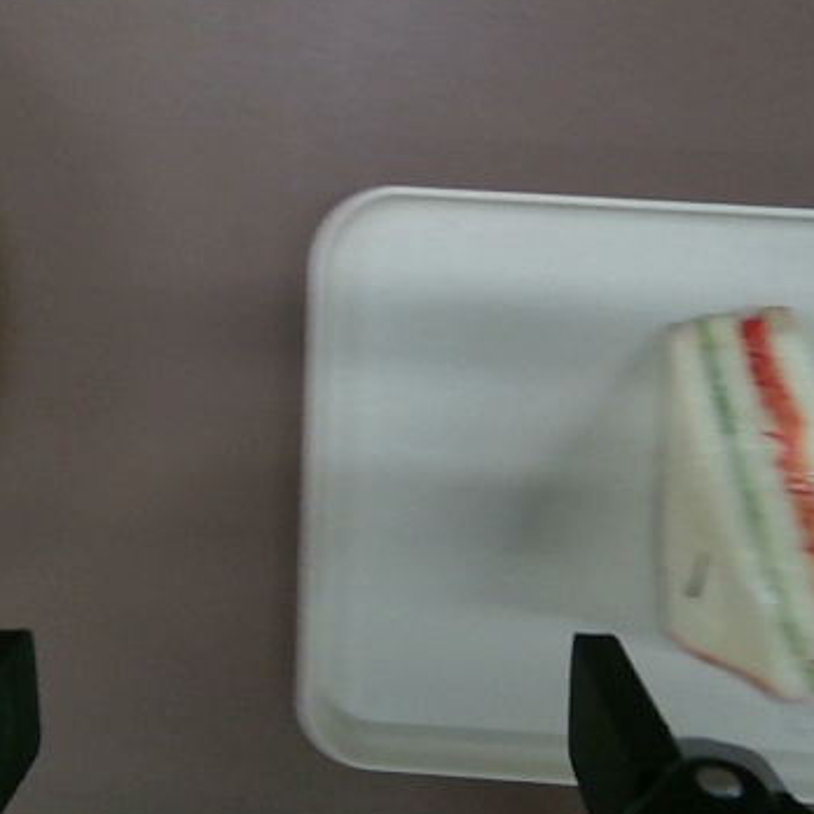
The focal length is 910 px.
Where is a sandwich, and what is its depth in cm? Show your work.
Location: (775, 504)
Edge pixels: (699, 321), (796, 700)
Apparent span = √((796 − 699)² + (700 − 321)²) = 391 px
Physical span ≈ 14.4 cm
Depth = focal length × physical span / apparent span = 910 × 14.4 / 391 = 33.5 cm
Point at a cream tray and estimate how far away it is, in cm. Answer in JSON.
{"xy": [466, 480], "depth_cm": 39.6}
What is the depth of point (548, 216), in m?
0.368
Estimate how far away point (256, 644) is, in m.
0.422
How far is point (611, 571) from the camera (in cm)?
40.1
